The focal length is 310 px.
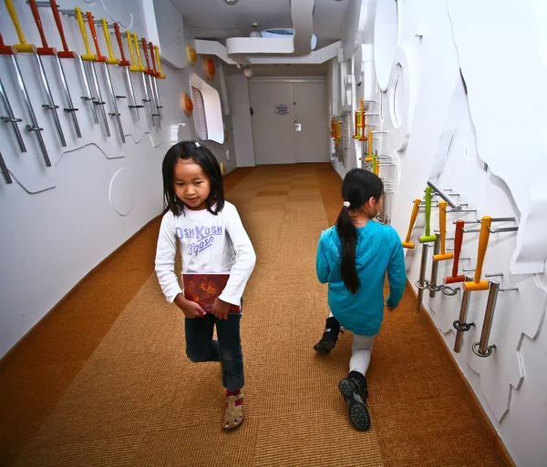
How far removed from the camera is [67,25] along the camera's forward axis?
2.13 m

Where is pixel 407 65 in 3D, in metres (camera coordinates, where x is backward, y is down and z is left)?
(-1.56, -0.86, -0.68)

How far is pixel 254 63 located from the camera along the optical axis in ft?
17.9

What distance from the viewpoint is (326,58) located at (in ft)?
17.5

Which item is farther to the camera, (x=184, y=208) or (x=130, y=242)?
(x=130, y=242)

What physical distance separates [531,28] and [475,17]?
0.28 meters

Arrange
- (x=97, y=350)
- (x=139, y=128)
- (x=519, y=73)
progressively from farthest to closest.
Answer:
(x=139, y=128) > (x=97, y=350) > (x=519, y=73)

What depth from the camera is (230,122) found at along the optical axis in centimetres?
724

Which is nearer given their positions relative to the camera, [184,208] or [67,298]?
[184,208]

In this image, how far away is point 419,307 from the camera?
1.17 m

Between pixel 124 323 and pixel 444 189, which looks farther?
pixel 124 323

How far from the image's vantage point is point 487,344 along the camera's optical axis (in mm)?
923

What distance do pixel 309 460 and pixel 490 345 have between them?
713 mm

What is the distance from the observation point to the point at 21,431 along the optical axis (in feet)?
3.89

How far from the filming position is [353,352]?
4.21 ft

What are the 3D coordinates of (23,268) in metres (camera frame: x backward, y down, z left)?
(-1.71, 0.19, 1.41)

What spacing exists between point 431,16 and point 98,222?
252 centimetres

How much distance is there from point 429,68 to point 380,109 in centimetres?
101

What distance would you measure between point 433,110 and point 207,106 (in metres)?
5.39

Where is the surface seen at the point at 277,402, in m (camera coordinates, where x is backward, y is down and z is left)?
(-1.22, 0.68, -0.02)

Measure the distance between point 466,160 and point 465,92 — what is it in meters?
0.24

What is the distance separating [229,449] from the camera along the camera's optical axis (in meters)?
1.06

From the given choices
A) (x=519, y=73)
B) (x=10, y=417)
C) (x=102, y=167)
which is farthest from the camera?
(x=102, y=167)
